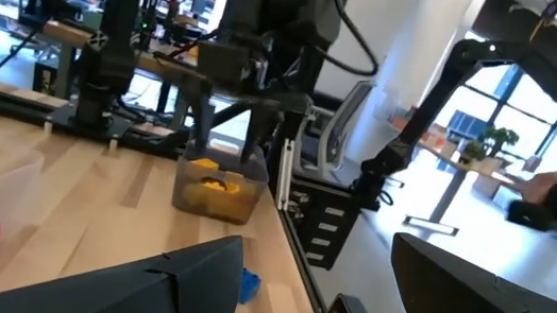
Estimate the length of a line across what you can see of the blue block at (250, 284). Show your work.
Real size ≈ 3.1 cm
Edges: (248, 300), (252, 273)
Size in the image = √((252 − 248)² + (300 − 273)²) = 27 px
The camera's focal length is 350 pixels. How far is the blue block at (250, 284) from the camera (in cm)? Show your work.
Depth = focal length × real size ÷ size in the image = 350 × 3.1 ÷ 27 = 40.2 cm
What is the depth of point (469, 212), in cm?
446.2
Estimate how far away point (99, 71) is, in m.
0.582
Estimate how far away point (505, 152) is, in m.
3.348
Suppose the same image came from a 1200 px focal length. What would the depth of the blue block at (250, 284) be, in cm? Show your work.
Depth = focal length × real size ÷ size in the image = 1200 × 3.1 ÷ 27 = 137.8 cm
